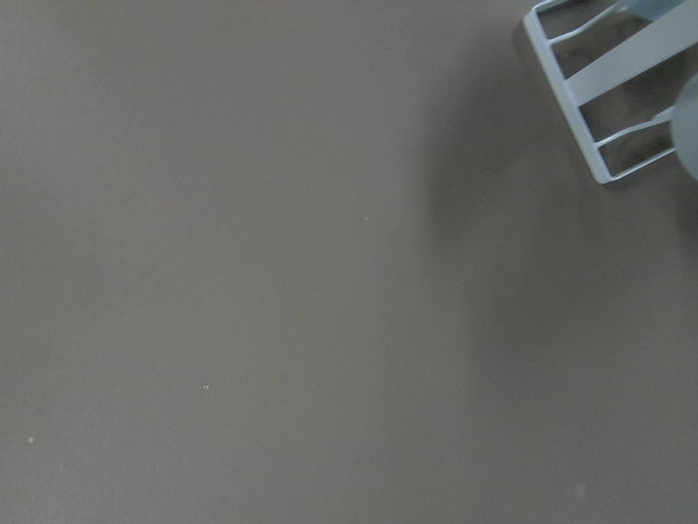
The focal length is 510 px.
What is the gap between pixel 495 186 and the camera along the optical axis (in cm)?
35.0

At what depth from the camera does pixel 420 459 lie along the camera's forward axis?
338mm

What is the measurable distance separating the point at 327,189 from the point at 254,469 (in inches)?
7.34

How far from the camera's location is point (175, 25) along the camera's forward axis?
324 millimetres

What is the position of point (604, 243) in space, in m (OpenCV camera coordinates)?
(0.181, -0.015, 0.360)

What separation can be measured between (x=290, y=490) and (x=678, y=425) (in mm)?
280

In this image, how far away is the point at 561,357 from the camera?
0.353 metres

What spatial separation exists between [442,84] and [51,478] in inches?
13.95

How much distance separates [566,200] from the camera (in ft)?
1.172

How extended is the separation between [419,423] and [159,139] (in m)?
0.249

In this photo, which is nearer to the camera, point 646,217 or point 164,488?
point 164,488

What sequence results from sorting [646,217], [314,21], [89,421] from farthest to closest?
[646,217]
[314,21]
[89,421]

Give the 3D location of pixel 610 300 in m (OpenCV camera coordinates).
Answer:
(0.185, 0.025, 0.359)

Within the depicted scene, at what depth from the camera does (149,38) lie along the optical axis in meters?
0.322

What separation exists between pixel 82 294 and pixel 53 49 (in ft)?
0.502

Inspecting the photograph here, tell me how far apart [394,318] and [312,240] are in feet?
0.245

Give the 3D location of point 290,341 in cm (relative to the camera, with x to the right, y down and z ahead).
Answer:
(-3.8, 4.9, 32.8)

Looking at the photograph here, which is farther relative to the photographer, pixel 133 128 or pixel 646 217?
pixel 646 217

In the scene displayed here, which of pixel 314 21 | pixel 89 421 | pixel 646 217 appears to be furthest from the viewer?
pixel 646 217

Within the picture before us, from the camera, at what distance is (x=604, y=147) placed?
362 millimetres

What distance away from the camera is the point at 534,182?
35.4 cm

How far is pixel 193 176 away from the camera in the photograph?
12.71 inches
